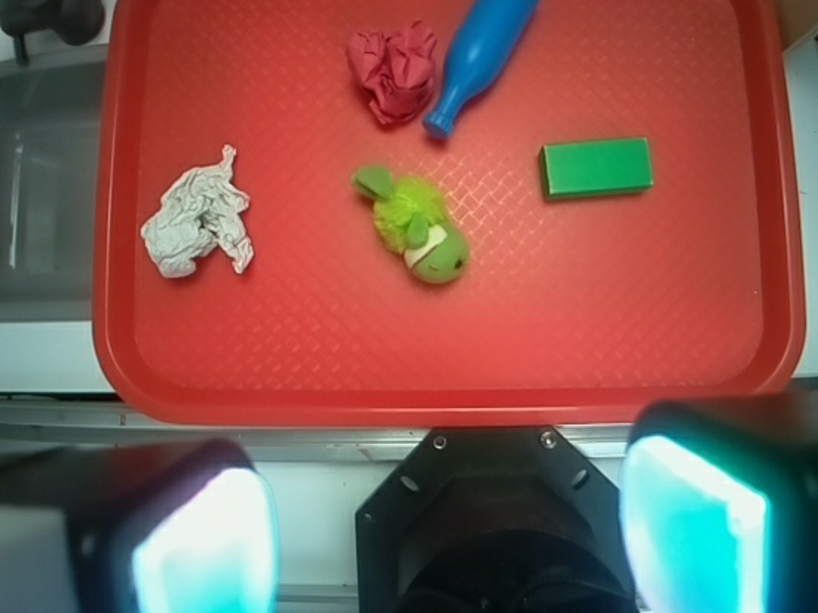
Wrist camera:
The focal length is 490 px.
- longest extent of the block at 594,166: 6.1 centimetres
- the block at 594,166 physical width: 3.2 centimetres
- the red cloth at 391,71 width (real): 4.3 centimetres
- dist the bottle at 481,46 to the tray at 743,309: 21.8 centimetres
- the block at 594,166 depth: 27.9 centimetres
